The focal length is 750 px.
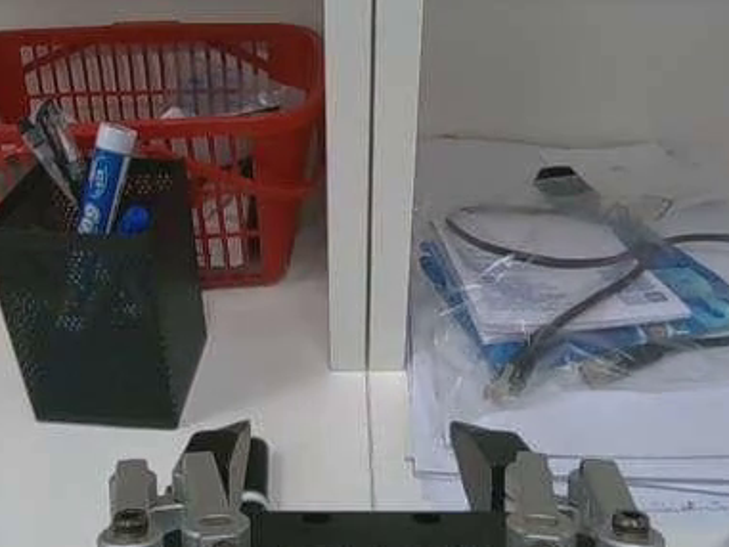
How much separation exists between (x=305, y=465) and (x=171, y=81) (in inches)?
12.27

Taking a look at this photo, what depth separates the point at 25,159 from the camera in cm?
36.6

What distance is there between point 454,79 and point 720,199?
0.198 metres

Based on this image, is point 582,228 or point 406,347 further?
point 582,228

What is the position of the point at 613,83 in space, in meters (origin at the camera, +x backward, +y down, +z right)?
(-0.557, -0.139, 0.181)

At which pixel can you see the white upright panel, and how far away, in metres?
(383, 79), 0.302 metres

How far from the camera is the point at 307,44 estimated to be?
0.490 meters

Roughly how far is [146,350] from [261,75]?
265 millimetres

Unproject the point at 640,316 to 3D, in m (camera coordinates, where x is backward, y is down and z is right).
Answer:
(-0.380, 0.021, 0.137)

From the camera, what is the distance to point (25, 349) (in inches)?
12.88

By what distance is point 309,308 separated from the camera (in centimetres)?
43.2

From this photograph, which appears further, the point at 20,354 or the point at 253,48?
the point at 253,48

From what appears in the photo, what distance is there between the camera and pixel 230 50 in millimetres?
517

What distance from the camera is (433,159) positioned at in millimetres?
526

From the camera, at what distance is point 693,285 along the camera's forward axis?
1.337 feet

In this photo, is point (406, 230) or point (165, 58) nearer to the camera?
point (406, 230)

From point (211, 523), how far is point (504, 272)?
0.908 feet

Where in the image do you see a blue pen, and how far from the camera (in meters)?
(106, 175), 0.328 meters

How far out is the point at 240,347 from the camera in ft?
1.323

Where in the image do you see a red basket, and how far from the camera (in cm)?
(211,127), 36.9 cm

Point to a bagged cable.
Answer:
(613, 280)

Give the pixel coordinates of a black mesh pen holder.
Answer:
(94, 312)
